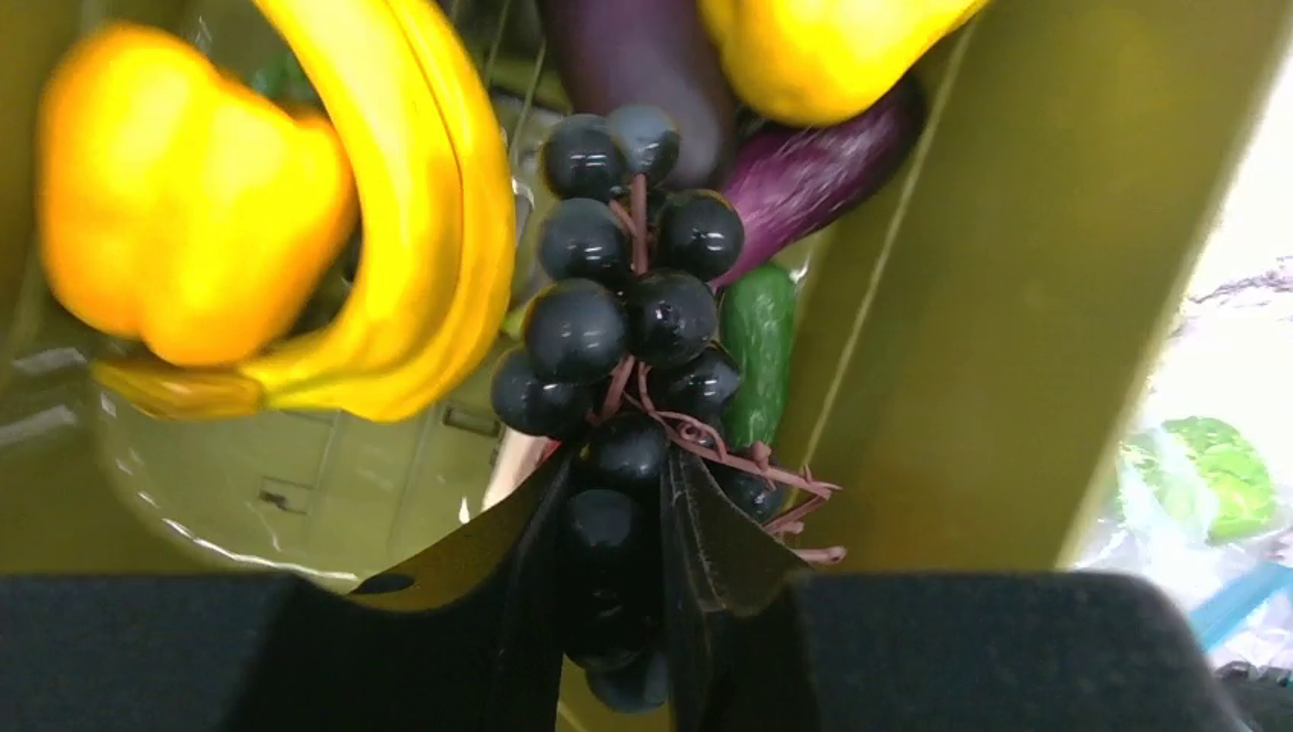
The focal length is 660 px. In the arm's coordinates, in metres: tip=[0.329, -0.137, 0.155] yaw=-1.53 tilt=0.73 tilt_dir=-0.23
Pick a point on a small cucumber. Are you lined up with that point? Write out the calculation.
Small cucumber: at (757, 342)
Where the gripper would land, going straight down: (620, 456)
Error right in the image ≈ 0.071 m
Error up in the image ≈ 0.012 m
Image right, in the arm's axes = (cos(yaw), sin(yaw)) = (cos(-1.53), sin(-1.53)) = (0.041, -0.999)
Image up, in the arm's axes = (-sin(yaw), cos(yaw)) = (0.999, 0.041)
Move = error right * image right + error up * image up = 0.071 * (0.041, -0.999) + 0.012 * (0.999, 0.041) = (0.015, -0.070) m
Target = tip + move = (0.329, -0.137) + (0.015, -0.070) = (0.344, -0.207) m
Distance to move = sqrt(0.015^2 + (-0.070)^2) = 0.072 m
Lined up (within 0.02 m)? 0.072 >= 0.02, so no
